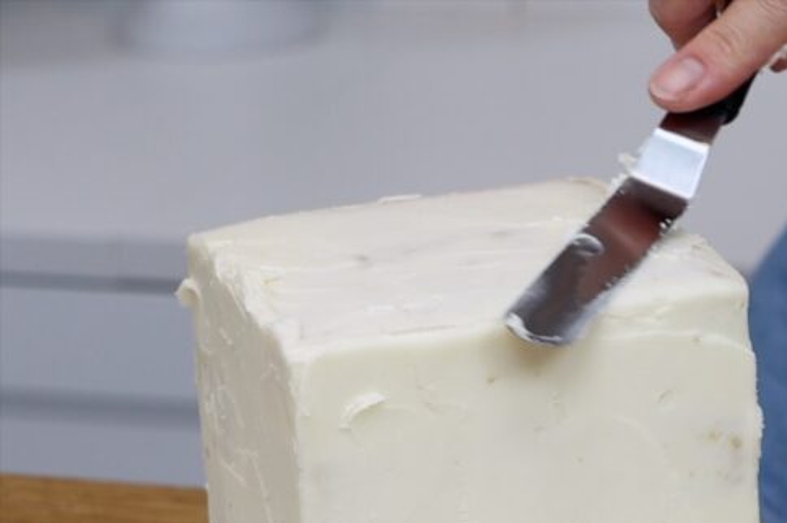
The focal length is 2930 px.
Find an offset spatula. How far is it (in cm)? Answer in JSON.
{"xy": [621, 226], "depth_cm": 80.9}
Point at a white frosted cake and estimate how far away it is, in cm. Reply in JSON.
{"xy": [475, 522], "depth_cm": 77.9}
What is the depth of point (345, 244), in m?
0.81
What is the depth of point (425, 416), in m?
0.76
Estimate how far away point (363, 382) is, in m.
0.75
